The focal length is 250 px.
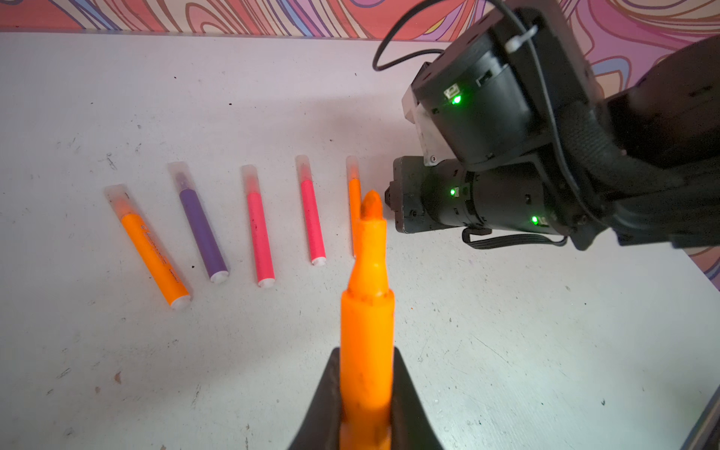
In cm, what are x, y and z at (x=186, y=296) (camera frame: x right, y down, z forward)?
(-15.5, 6.3, 22.1)

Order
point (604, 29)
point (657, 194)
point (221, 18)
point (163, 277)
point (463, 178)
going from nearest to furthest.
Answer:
point (657, 194) < point (463, 178) < point (163, 277) < point (221, 18) < point (604, 29)

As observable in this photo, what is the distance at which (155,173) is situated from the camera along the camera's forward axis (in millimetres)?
271

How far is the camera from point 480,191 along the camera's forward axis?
0.588 feet

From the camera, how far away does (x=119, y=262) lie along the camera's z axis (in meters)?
0.227

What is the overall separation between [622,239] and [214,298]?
294mm

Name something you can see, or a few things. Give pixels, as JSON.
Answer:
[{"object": "uncapped orange pen", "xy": [367, 308]}]

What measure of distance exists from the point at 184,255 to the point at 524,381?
1.225 feet

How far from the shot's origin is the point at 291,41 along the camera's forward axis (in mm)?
435

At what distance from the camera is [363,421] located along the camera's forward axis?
0.067 m

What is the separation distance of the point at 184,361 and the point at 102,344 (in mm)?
62

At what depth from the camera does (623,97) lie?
0.470 ft

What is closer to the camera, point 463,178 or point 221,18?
point 463,178

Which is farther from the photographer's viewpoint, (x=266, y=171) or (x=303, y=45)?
(x=303, y=45)

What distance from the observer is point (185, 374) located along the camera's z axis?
0.669ft

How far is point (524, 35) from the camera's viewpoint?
11.0 cm

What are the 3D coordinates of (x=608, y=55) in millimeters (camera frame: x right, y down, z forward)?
(518, -325, 530)

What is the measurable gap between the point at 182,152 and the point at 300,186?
0.137 m
